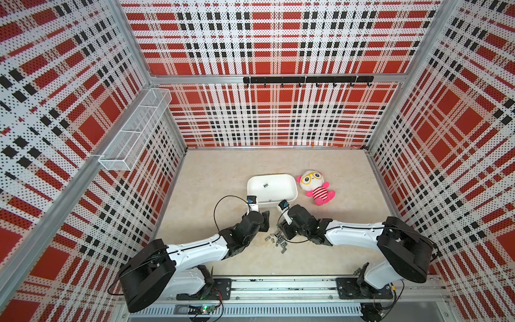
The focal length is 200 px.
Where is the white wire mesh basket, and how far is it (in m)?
(121, 154), 0.693 m
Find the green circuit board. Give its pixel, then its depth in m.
(205, 309), 0.701 m
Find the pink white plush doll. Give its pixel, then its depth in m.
(311, 181), 0.986 m
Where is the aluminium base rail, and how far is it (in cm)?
(250, 299), 74.2 cm
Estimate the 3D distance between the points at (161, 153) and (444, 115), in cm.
128.1
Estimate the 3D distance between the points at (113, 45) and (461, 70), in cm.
124.7
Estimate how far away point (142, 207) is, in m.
0.873
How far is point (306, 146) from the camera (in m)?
1.286
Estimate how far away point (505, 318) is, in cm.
56.3
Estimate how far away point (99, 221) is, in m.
0.654
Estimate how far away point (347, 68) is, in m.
0.903
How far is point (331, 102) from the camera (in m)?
1.048
